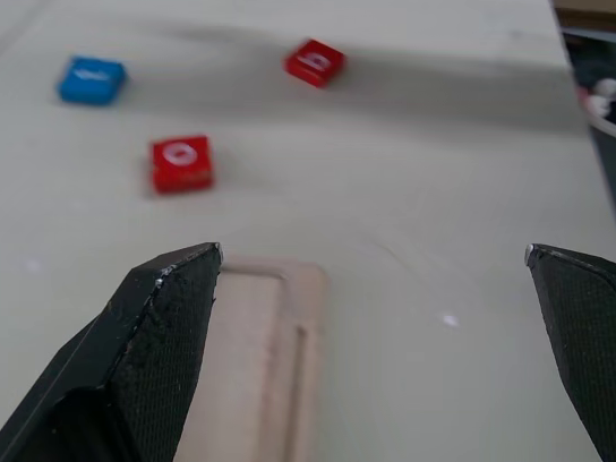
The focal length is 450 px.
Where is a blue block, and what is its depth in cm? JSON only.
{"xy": [93, 80], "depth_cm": 25.5}
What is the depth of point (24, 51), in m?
0.278
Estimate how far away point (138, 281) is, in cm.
7.2
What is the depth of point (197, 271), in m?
0.088
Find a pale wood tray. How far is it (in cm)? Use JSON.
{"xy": [247, 431], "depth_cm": 16.2}
